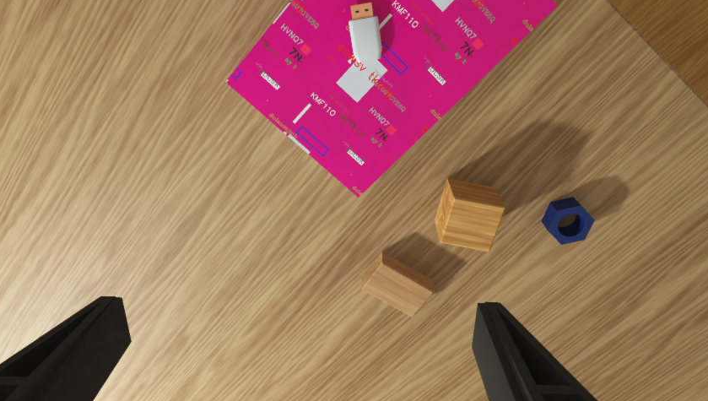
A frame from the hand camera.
From this vantage point, how far off is the block seen at (397, 284) in m? Answer: About 0.414 metres
Give me the depth of the book seen at (386, 90). I need it in m. Answer: About 0.341 metres
What's the z-distance of the nut seen at (574, 228) from the camera in m? Answer: About 0.398 metres
At what distance from the camera does the cube seen at (468, 214) appear in m? Answer: About 0.361 metres
